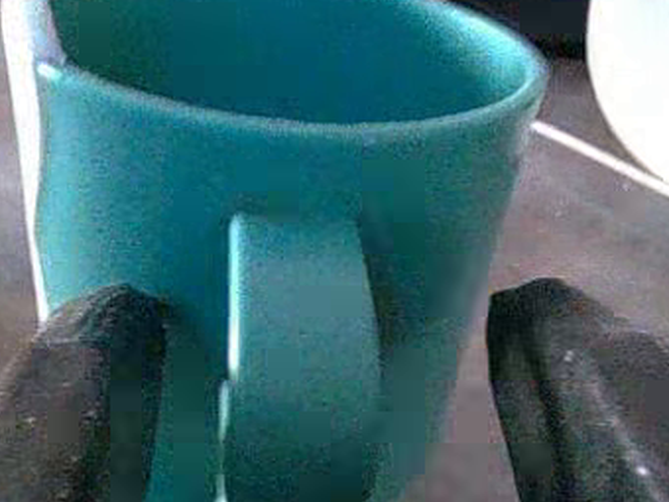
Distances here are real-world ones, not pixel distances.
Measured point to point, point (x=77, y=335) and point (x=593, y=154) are 11.1 inches apart.
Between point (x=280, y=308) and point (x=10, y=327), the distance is 4.8 inches.
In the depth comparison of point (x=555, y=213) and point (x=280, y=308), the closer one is point (x=280, y=308).
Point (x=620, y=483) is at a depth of 2.5 inches.
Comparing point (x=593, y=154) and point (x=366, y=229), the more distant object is point (x=593, y=154).
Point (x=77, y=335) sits 3.3 inches from the camera.
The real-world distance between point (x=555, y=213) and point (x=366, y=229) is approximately 7.9 inches.
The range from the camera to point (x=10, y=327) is 7.2 inches.
